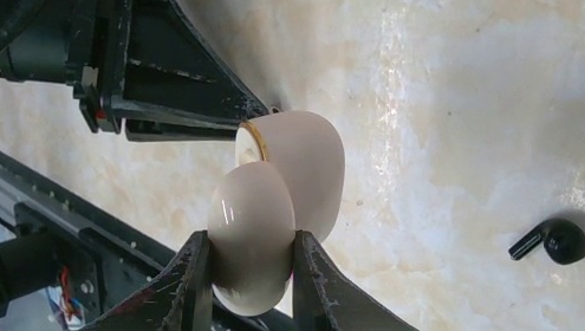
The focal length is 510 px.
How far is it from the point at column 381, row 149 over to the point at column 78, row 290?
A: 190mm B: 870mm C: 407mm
C
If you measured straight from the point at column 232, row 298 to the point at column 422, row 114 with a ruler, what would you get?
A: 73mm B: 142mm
B
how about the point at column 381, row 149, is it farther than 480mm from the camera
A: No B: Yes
A
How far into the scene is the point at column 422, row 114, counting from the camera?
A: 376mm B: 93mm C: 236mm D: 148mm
C
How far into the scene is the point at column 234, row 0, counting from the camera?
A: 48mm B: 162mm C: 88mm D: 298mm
D
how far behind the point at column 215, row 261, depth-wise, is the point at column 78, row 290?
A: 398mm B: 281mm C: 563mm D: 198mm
A
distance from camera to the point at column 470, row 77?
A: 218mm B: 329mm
A
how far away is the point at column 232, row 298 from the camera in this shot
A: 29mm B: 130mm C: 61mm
B
